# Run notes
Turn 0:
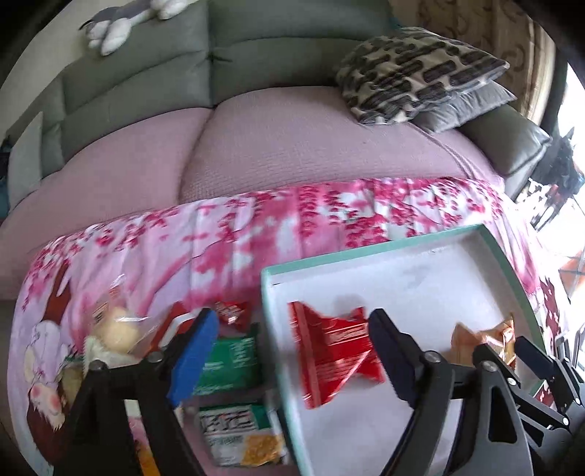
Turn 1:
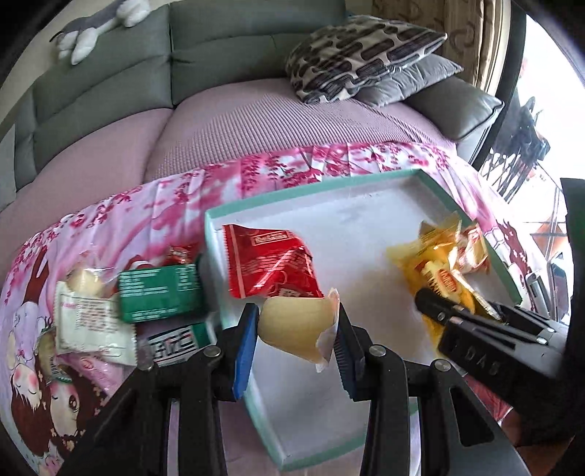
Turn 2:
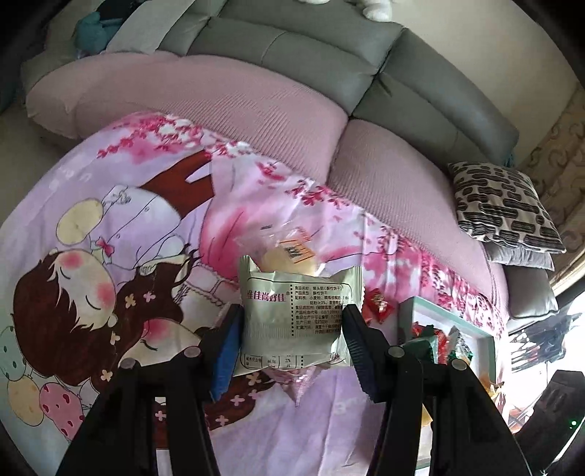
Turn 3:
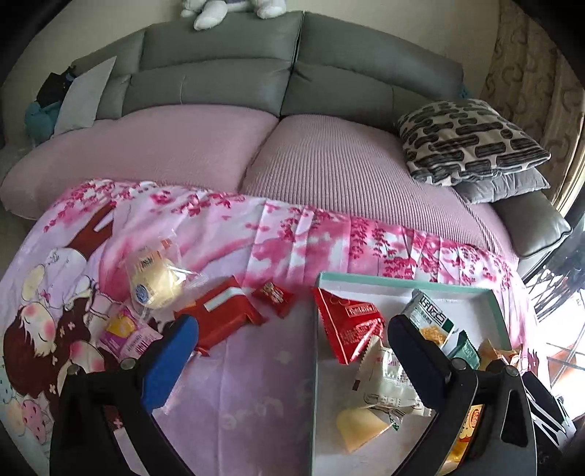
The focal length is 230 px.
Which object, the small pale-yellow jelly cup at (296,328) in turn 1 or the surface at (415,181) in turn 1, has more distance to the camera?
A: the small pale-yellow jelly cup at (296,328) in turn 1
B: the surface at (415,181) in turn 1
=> B
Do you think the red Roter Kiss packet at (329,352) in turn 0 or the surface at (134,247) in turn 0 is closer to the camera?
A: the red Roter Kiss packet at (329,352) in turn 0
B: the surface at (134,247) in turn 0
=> A
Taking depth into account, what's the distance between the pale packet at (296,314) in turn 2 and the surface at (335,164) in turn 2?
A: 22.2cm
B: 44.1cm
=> B
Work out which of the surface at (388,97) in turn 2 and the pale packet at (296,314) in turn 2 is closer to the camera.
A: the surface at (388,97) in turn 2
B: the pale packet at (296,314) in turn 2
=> B
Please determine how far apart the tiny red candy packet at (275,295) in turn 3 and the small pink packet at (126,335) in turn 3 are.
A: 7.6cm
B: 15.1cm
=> B
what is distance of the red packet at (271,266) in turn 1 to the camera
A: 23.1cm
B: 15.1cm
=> B
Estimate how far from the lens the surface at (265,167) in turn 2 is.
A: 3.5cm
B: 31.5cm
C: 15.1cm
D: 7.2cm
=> B
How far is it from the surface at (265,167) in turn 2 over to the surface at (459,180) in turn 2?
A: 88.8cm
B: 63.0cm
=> B
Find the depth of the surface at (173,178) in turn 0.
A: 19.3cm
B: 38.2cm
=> B
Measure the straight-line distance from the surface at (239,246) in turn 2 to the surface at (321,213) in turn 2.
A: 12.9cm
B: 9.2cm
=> A
